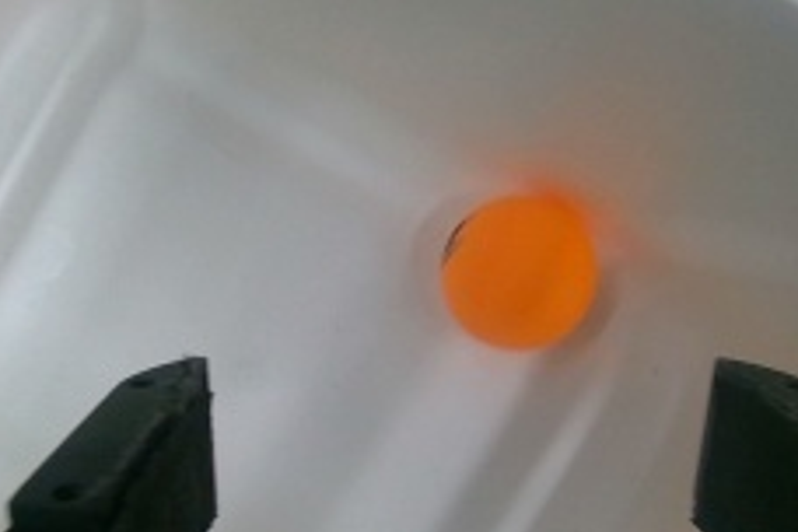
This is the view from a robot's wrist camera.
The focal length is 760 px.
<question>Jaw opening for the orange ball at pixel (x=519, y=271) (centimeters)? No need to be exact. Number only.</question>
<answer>4</answer>
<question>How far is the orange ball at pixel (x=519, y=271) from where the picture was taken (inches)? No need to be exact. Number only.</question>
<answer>8</answer>
